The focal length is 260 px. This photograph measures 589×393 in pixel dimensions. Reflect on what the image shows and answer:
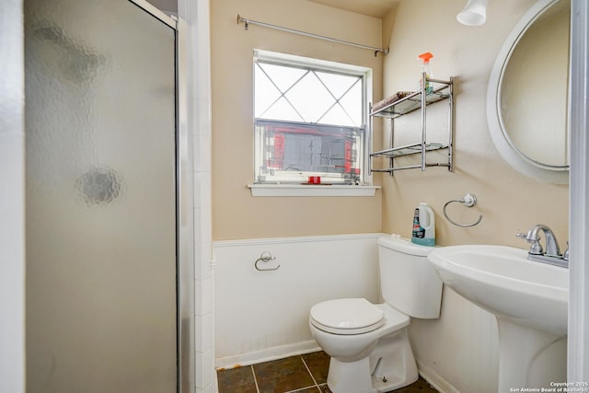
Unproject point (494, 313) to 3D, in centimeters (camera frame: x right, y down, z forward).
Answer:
(62, 36, 80)

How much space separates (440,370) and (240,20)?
2.27 m

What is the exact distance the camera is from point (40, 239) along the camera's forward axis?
532 millimetres

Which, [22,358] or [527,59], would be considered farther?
[527,59]

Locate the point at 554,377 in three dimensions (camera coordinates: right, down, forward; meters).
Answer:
(0.82, 0.57, 0.82)

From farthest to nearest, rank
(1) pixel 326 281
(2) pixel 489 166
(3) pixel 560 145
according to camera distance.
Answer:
1. (1) pixel 326 281
2. (2) pixel 489 166
3. (3) pixel 560 145

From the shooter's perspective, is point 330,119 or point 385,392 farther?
point 330,119

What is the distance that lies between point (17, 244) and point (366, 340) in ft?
4.31

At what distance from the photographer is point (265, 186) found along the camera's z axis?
162 cm

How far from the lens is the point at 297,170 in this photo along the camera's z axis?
5.84 ft

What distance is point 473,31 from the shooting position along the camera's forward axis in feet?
4.02

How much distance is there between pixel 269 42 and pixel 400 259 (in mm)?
1530

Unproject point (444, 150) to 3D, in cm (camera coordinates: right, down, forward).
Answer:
(80, -25, 139)

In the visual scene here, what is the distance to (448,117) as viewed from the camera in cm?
136

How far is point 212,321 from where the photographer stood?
1.18 meters

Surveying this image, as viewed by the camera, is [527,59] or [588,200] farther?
[527,59]

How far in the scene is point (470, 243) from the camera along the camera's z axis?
125 centimetres

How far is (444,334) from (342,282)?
637 millimetres

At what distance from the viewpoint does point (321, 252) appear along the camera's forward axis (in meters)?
1.75

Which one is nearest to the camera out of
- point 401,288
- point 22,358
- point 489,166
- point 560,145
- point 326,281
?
point 22,358

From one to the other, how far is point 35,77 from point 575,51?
0.95 meters

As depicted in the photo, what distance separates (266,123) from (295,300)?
118 cm

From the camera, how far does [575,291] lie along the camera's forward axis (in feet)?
1.34
